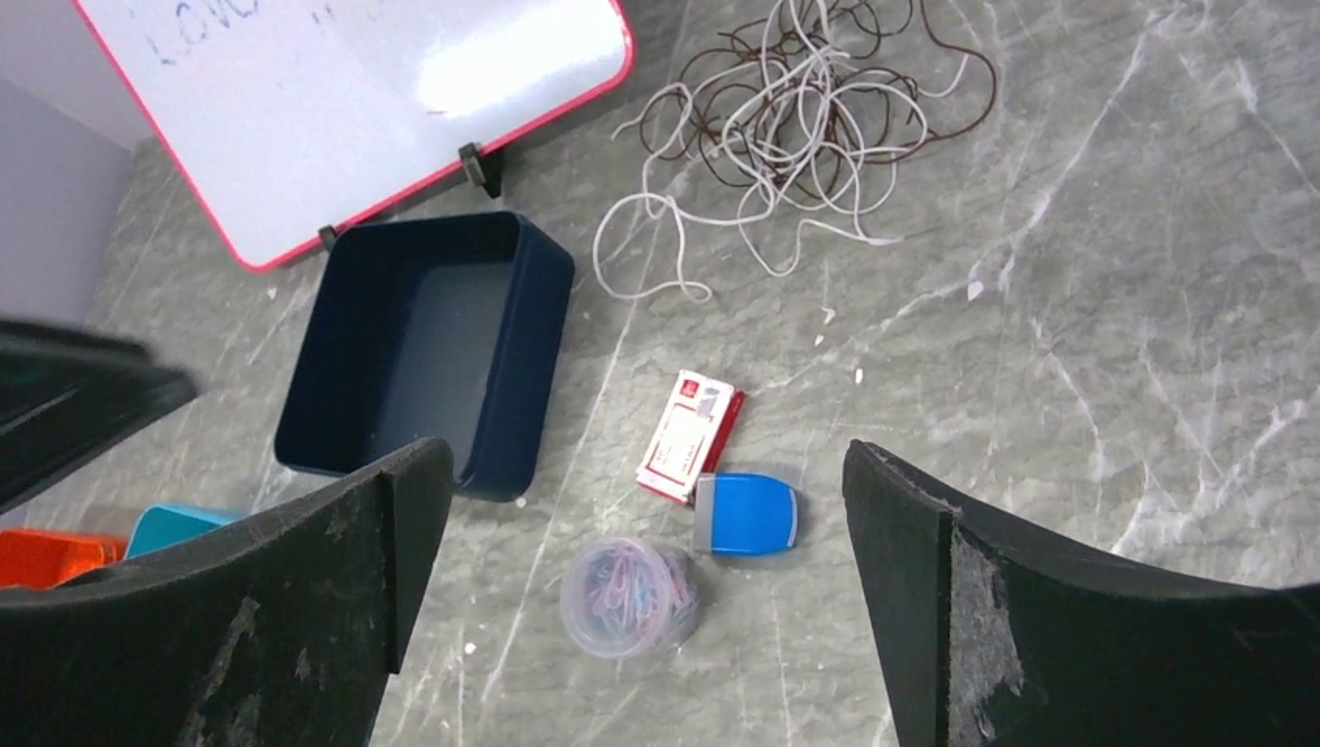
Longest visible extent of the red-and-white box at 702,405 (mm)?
Approximately 71 mm.

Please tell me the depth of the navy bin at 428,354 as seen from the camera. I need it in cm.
Approximately 51.2 cm.

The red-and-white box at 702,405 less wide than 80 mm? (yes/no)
Yes.

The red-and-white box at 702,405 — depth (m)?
Approximately 0.387 m.

